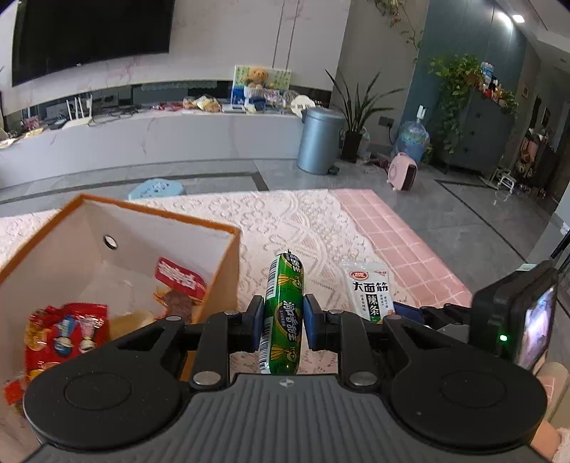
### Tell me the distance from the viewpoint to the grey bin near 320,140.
1.51 metres

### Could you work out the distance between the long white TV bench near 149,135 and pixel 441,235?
1.78 metres

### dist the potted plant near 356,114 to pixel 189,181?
1.25 metres

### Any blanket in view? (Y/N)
N

